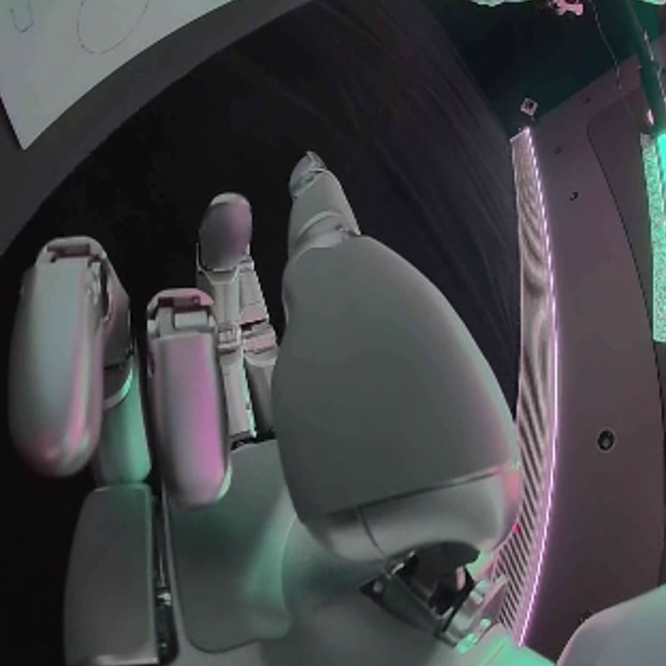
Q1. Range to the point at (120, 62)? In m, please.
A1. 0.148m

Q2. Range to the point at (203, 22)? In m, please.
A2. 0.207m

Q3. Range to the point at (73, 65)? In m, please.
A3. 0.106m

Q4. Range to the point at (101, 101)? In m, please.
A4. 0.159m

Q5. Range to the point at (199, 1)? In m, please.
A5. 0.172m

